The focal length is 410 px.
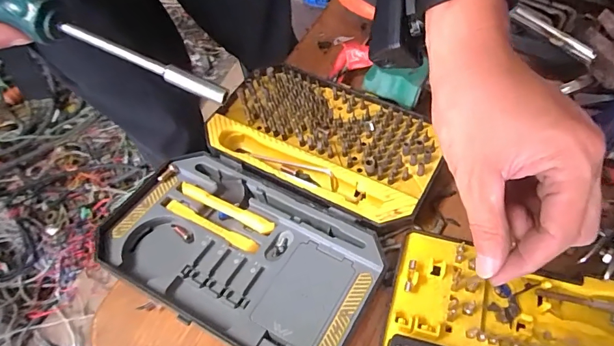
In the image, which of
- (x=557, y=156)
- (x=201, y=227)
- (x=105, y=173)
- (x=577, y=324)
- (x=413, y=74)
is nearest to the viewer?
(x=557, y=156)

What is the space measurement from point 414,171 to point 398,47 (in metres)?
0.096

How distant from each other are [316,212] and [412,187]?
0.075 m

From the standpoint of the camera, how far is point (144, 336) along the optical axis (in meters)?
0.281

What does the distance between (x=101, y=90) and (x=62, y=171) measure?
2.905 feet

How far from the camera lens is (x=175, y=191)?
321 millimetres

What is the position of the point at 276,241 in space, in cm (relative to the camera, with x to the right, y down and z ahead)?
(-2.0, 4.8, 28.7)

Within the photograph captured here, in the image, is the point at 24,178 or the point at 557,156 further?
the point at 24,178

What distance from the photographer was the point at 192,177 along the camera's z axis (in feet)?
1.067

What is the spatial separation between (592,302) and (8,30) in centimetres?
37.2

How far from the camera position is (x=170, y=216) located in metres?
0.311

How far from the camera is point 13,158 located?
1.368 metres

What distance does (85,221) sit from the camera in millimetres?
1208

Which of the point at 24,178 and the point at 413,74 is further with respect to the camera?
the point at 24,178

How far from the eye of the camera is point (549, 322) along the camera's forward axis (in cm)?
23.4

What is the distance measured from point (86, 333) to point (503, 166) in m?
1.098

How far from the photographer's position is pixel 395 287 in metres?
0.254

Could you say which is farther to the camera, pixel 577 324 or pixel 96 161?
pixel 96 161

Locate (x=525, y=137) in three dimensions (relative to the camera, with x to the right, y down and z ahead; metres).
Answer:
(0.101, -0.017, 0.182)

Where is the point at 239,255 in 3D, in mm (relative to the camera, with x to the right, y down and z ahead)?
(-45, 56, 283)

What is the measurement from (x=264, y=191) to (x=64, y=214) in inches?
44.43

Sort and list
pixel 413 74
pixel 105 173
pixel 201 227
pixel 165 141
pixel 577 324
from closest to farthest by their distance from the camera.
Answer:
pixel 577 324
pixel 201 227
pixel 413 74
pixel 165 141
pixel 105 173

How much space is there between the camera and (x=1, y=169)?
134.8cm
